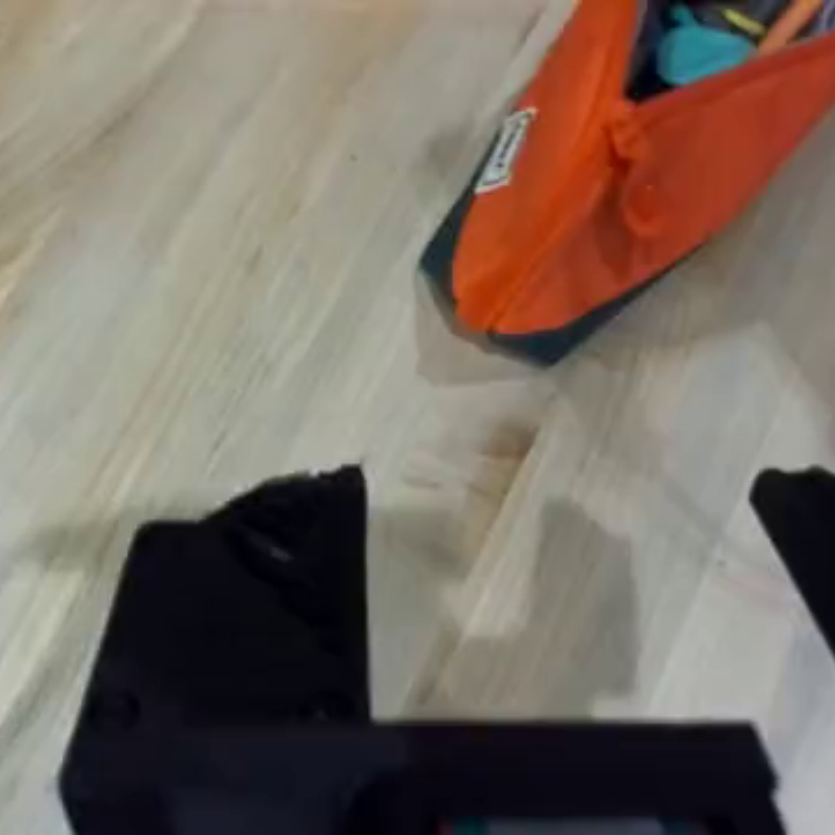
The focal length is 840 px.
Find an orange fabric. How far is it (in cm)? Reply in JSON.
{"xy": [639, 177], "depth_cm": 30.1}
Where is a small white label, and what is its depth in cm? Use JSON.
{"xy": [513, 128], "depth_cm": 35.3}
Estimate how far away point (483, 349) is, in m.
0.375
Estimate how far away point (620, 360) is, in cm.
38.0
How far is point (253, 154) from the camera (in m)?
0.383
